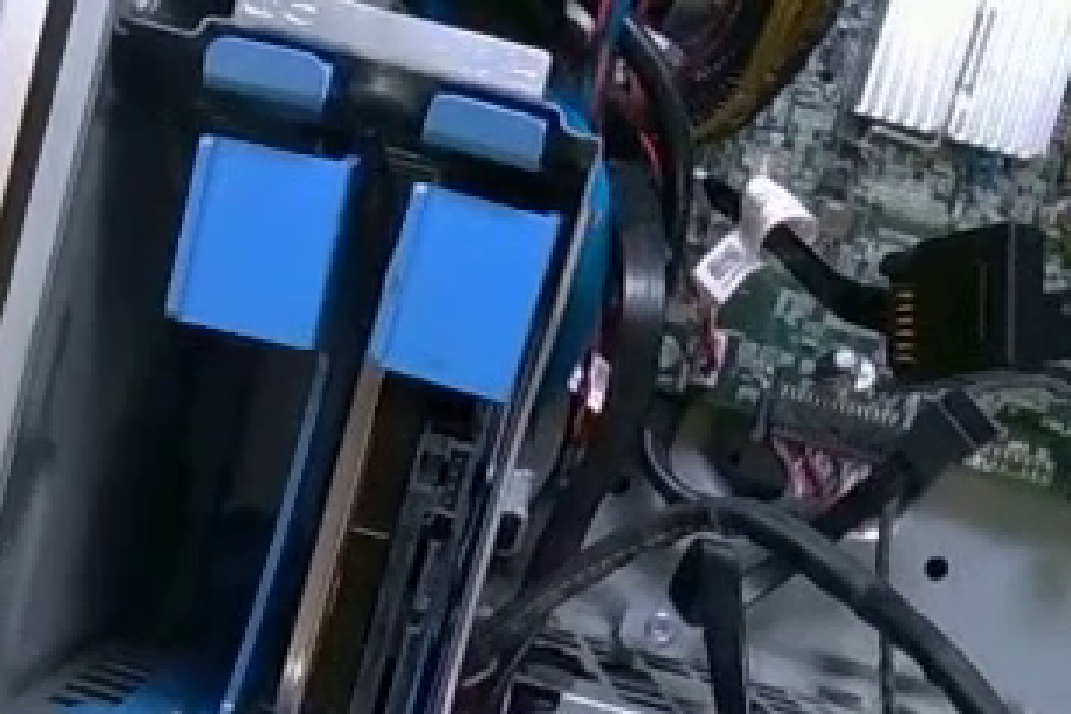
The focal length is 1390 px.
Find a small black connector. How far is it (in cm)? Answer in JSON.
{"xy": [971, 285], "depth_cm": 12.7}
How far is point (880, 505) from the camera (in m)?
0.31
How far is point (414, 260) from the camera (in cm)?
19.0
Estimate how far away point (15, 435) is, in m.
0.19
